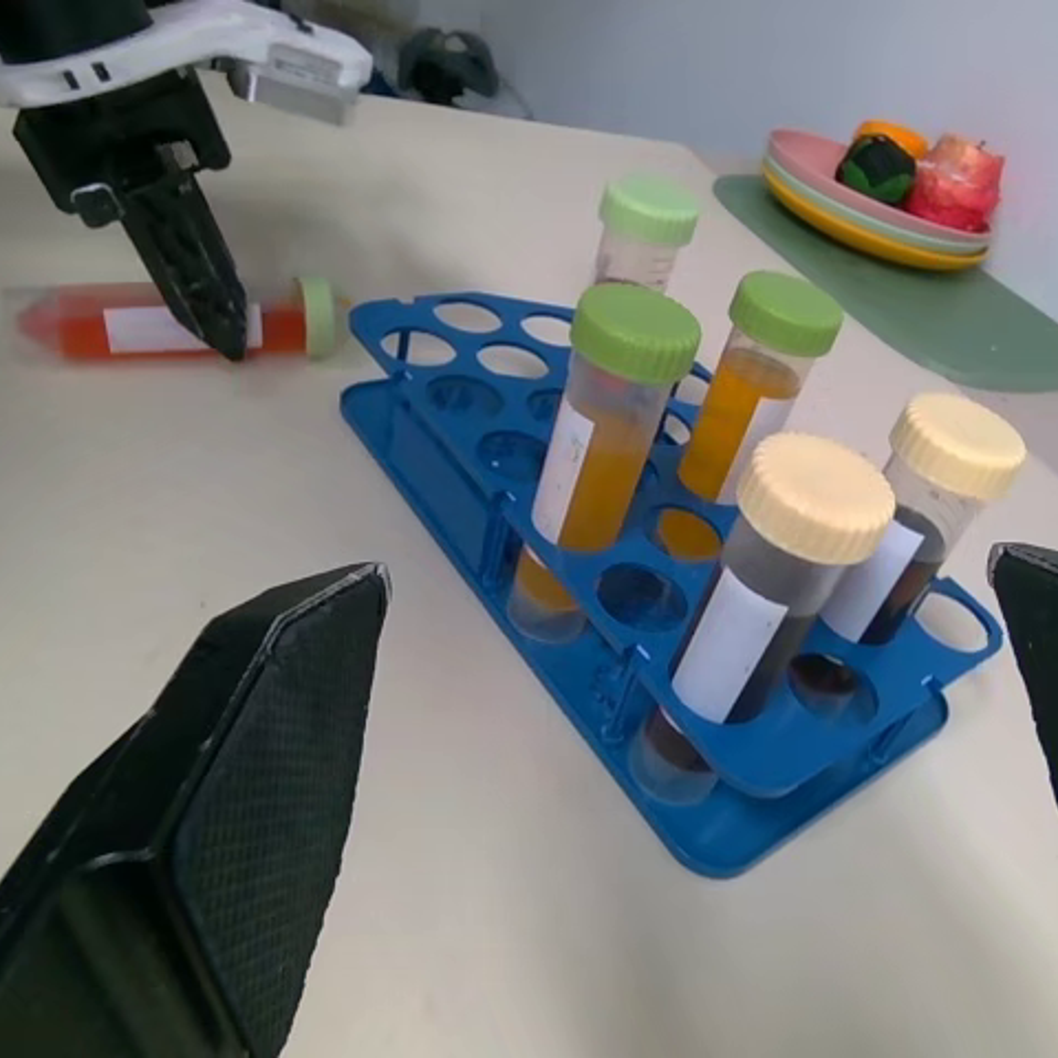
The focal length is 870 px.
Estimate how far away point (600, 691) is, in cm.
27.6
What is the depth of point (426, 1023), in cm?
19.5
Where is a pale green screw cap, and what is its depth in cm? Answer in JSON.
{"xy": [631, 331], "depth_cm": 21.9}
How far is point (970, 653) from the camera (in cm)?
27.1
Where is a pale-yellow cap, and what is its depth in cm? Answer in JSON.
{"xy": [812, 494], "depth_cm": 18.5}
